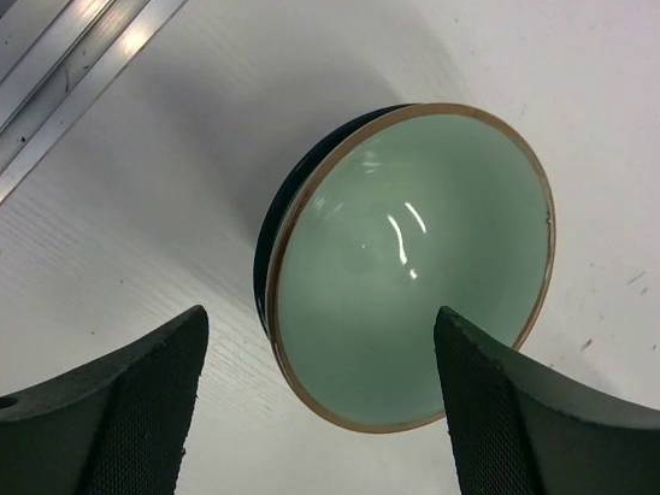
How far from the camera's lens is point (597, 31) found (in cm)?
23.8

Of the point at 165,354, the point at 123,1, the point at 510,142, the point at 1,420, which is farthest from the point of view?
the point at 123,1

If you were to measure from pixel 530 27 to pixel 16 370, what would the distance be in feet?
0.92

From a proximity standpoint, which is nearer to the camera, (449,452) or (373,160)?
(373,160)

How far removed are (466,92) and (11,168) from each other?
197mm

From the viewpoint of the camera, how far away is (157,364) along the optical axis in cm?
10.2

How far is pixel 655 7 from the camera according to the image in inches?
9.63

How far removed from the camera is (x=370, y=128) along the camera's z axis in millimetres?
138

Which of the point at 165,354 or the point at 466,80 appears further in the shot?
the point at 466,80

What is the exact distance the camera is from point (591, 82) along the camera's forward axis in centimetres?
24.6

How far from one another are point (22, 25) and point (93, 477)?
182 mm

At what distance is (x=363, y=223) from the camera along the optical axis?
20.3cm

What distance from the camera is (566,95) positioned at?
24.4 cm

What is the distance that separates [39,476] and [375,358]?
0.470 ft

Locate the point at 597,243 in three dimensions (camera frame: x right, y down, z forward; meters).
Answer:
(0.166, -0.002, 0.284)

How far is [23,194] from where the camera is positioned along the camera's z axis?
0.18 metres

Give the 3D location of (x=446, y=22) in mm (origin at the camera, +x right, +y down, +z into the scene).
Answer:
(53, -102, 212)

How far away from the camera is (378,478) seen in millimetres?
284

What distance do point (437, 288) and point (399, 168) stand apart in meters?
0.06

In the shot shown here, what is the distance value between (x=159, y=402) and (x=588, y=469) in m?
0.08

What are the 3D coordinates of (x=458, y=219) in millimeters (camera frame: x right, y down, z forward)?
(53, -11, 194)

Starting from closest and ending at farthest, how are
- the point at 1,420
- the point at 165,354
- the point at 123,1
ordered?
the point at 1,420 < the point at 165,354 < the point at 123,1
